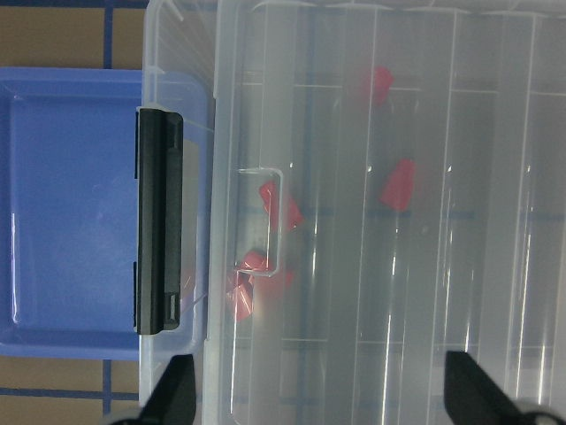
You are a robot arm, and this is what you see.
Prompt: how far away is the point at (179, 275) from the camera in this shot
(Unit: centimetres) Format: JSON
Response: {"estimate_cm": 33}

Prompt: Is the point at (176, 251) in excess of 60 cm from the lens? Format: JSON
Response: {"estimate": false}

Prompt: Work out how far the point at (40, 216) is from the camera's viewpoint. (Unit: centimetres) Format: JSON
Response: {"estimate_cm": 49}

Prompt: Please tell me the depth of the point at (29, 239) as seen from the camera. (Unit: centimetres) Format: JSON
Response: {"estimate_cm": 49}

